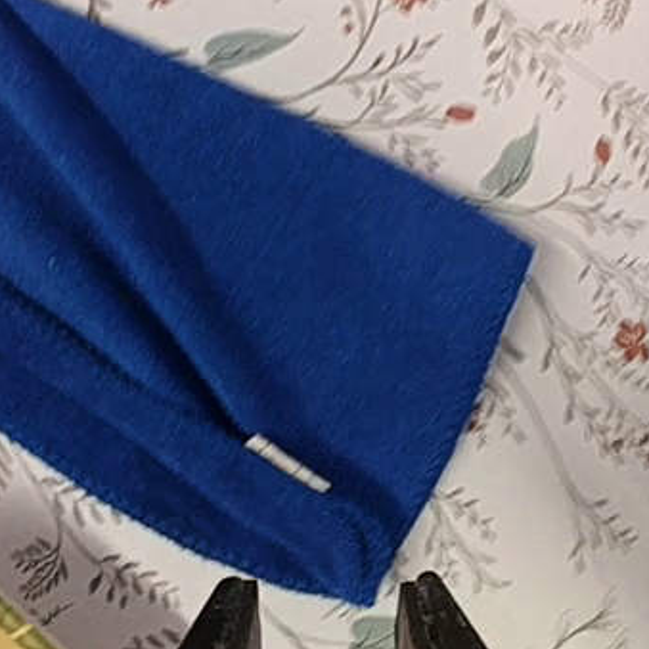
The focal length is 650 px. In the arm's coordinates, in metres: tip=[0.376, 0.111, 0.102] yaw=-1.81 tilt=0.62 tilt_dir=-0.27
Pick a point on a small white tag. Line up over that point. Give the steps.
Small white tag: pixel (261, 445)
Going straight down, the gripper lands at: (322, 505)
Error right in the picture ≈ -0.018 m
Error up in the picture ≈ 0.017 m
Picture right, in the arm's axes = (cos(yaw), sin(yaw)) = (cos(-1.81), sin(-1.81)) = (-0.237, -0.972)
Picture up, in the arm's axes = (-sin(yaw), cos(yaw)) = (0.972, -0.237)
Move = error right × picture right + error up × picture up = -0.018 × (-0.237, -0.972) + 0.017 × (0.972, -0.237) = (0.021, 0.013) m
Target = tip + move = (0.376, 0.111) + (0.021, 0.013) = (0.397, 0.124) m
Distance to move = √(0.021² + 0.013²) = 0.025 m
Lined up before the move (within 0.02 m)? 0.025 ≥ 0.02, so no
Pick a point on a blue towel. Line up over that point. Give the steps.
Blue towel: pixel (146, 267)
Going straight down, the gripper lands at: (322, 505)
Error right in the picture ≈ -0.051 m
Error up in the picture ≈ 0.070 m
Picture right, in the arm's axes = (cos(yaw), sin(yaw)) = (cos(-1.81), sin(-1.81)) = (-0.237, -0.972)
Picture up, in the arm's axes = (-sin(yaw), cos(yaw)) = (0.972, -0.237)
Move = error right × picture right + error up × picture up = -0.051 × (-0.237, -0.972) + 0.070 × (0.972, -0.237) = (0.080, 0.033) m
Target = tip + move = (0.376, 0.111) + (0.080, 0.033) = (0.456, 0.144) m
Distance to move = √(0.080² + 0.033²) = 0.087 m
Lined up before the move (within 0.02 m)? 0.087 ≥ 0.02, so no
